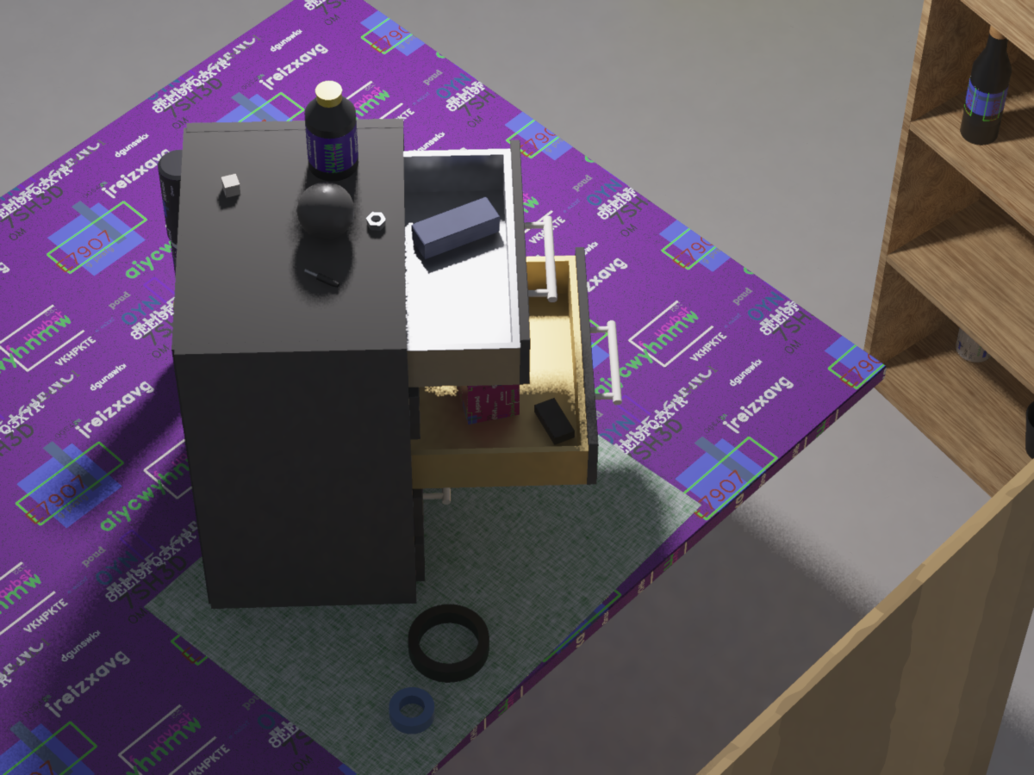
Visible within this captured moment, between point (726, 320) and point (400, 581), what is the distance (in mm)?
650

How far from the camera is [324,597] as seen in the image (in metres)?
3.403

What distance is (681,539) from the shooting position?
3488 millimetres

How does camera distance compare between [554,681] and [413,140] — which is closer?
[413,140]

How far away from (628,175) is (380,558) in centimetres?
181.8

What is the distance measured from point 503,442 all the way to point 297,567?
305 millimetres

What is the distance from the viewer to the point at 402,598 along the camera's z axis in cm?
341.1

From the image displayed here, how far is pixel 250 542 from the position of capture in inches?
130.00

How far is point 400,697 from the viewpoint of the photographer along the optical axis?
3.312 m

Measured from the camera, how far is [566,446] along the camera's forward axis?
10.585 feet

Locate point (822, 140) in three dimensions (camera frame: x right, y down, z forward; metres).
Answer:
(0.579, -0.468, 5.069)

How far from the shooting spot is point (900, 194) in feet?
14.230

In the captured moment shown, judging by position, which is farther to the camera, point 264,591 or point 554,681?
point 554,681

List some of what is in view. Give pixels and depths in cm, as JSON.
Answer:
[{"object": "ball", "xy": [325, 210], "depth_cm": 307.1}]

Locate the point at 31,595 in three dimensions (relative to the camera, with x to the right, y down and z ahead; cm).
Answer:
(-62.2, 26.6, 342.5)

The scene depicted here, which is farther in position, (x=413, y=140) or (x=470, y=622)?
(x=413, y=140)

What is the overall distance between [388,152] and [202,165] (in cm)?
22.2

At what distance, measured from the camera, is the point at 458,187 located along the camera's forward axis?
3297mm
